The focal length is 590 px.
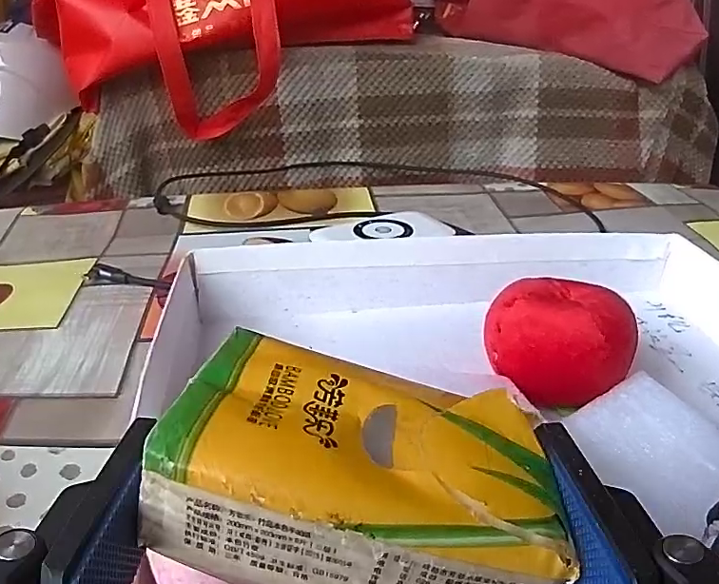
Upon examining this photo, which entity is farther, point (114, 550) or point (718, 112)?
point (718, 112)

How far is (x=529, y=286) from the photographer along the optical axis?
24.8 centimetres

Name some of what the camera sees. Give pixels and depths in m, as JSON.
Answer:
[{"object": "yellow tissue pack", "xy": [354, 482], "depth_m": 0.086}, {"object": "red plush ball", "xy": [559, 340], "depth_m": 0.222}, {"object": "white foam block", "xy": [657, 437], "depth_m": 0.198}, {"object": "shallow white tray", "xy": [336, 274], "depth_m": 0.306}]

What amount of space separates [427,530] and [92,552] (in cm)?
4.9

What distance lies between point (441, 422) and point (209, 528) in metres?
0.04

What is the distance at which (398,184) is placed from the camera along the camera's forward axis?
2.039ft

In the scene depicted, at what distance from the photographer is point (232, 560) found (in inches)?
3.37

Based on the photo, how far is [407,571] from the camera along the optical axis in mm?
82

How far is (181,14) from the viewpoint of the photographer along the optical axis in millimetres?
510

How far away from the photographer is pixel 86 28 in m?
0.51

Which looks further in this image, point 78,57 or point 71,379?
point 78,57

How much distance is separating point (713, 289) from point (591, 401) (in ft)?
0.49

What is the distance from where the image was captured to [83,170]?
60.6 cm

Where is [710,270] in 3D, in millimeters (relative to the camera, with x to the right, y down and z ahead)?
(207, -12, 302)

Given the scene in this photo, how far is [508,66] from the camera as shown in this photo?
571 millimetres

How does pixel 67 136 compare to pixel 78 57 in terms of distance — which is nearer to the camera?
pixel 78 57

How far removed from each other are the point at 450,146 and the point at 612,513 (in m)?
0.56

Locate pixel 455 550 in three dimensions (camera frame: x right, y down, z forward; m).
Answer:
(0.014, 0.038, 0.081)
